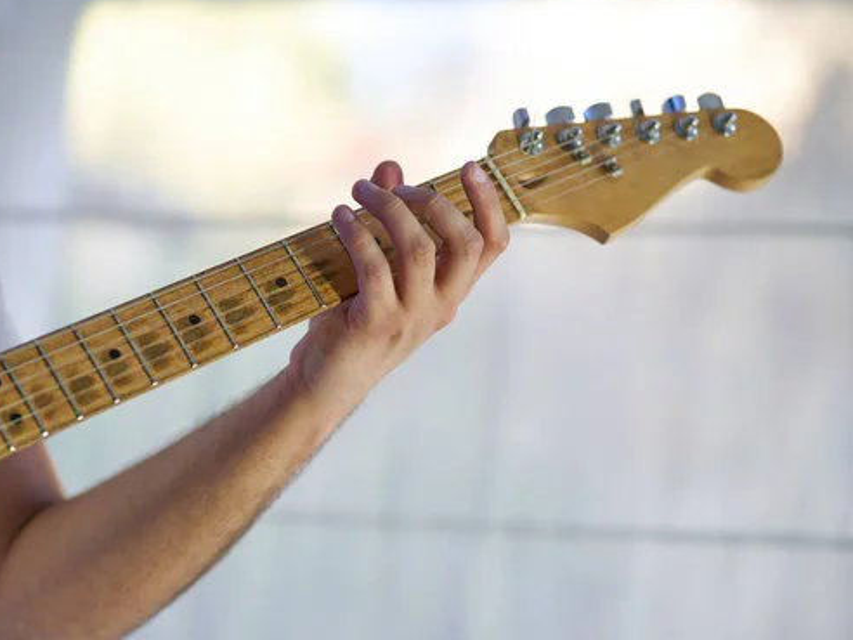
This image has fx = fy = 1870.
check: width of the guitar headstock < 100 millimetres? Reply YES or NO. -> YES
